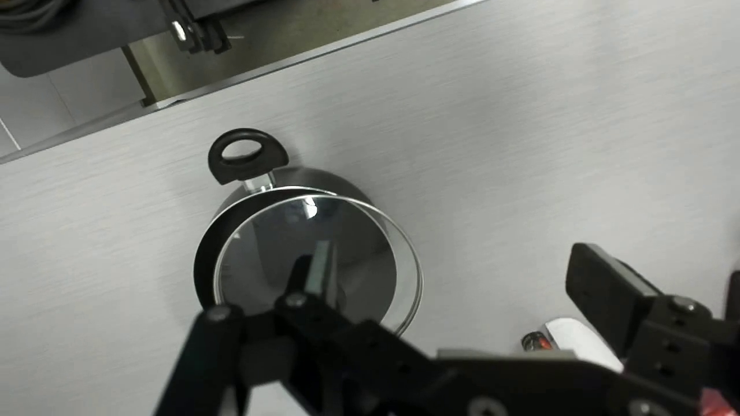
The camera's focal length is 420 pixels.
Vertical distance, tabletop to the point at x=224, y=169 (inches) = 4.3
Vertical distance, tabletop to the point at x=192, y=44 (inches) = 3.2
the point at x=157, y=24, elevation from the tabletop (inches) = 1.3
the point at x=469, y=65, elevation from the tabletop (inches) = 0.0
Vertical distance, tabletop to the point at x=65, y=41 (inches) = 1.0
